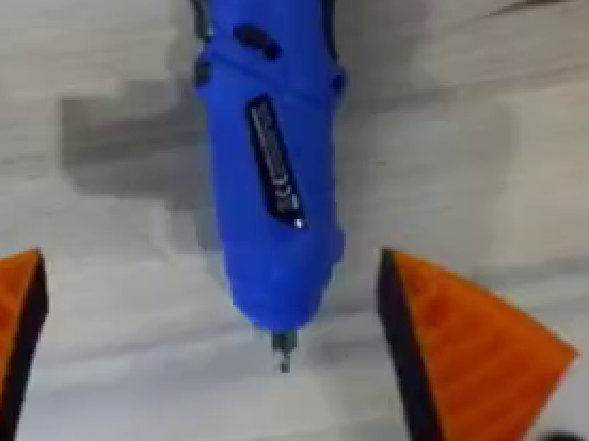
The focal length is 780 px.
> How far off is pixel (568, 28) from whoever took this picture? (Unit: metres) Just the number.
0.322
> Which one's further back, pixel (171, 11) or pixel (583, 182)?
pixel (583, 182)
> Camera-to-pixel (558, 116) range? (Unit: metres) Just the number.
0.334
